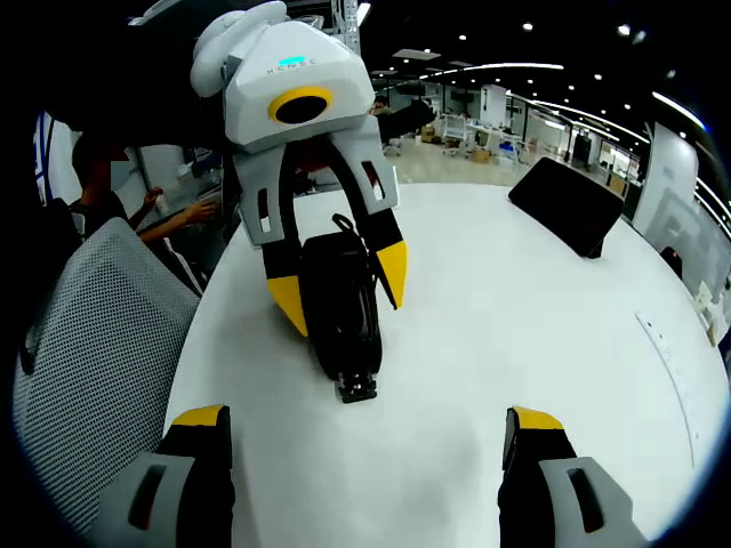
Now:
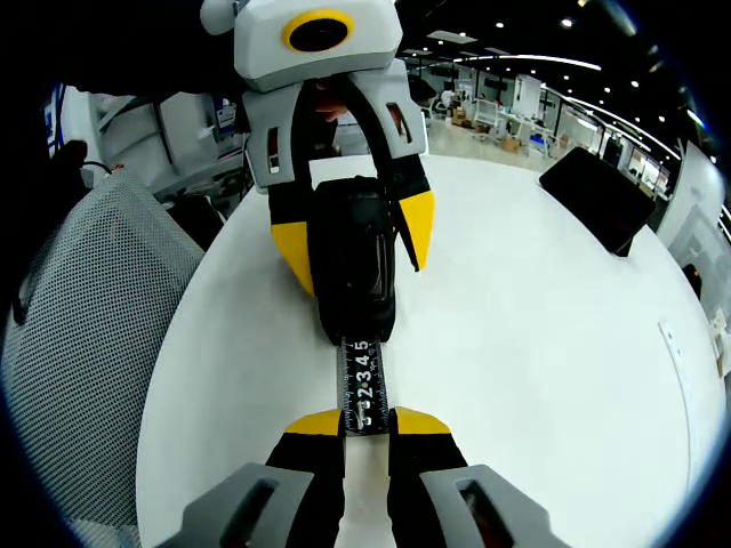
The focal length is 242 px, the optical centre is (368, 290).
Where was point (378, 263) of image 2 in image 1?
[363, 310]
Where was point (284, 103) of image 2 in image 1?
[271, 164]
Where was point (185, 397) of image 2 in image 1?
hidden
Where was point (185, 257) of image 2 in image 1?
[181, 304]
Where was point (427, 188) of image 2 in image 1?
[400, 239]
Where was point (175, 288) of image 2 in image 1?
[175, 335]
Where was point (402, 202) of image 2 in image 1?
[379, 253]
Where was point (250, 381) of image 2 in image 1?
[261, 417]
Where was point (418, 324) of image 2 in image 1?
[403, 352]
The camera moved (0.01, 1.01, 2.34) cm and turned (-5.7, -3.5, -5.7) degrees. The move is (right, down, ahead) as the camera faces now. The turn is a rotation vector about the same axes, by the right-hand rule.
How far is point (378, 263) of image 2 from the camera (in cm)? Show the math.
Same point in image 1: (363, 310)
Lens distortion: small
Corrected for the turn = (363, 310) rotated by (5.7, 3.5, 5.7) degrees = (377, 286)
Shift in y = 286 - 263 = 23 px
Pixels from centre = 286 - 290 = -4 px
Depth = (focal length * move down - pixels from centre * move ahead) / shift = (242 * 1.01 - (-4) * 2.34) / 23 = (244.42 - (-9.36)) / 23 = 253.78 / 23 = 11.0 cm
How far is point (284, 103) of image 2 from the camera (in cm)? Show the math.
Same point in image 1: (271, 164)
Lens distortion: too large to triangulate
Depth ~ 9.4 cm
